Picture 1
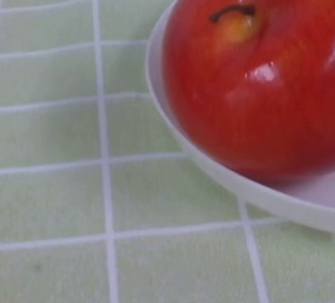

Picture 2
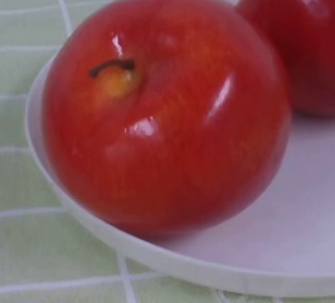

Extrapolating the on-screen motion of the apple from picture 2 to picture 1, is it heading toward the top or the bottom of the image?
The top
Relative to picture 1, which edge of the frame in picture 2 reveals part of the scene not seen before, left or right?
Right
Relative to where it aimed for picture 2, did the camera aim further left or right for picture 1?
Left
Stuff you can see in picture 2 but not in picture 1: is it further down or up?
Up
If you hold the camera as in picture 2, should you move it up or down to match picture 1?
Down
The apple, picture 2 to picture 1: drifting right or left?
Right
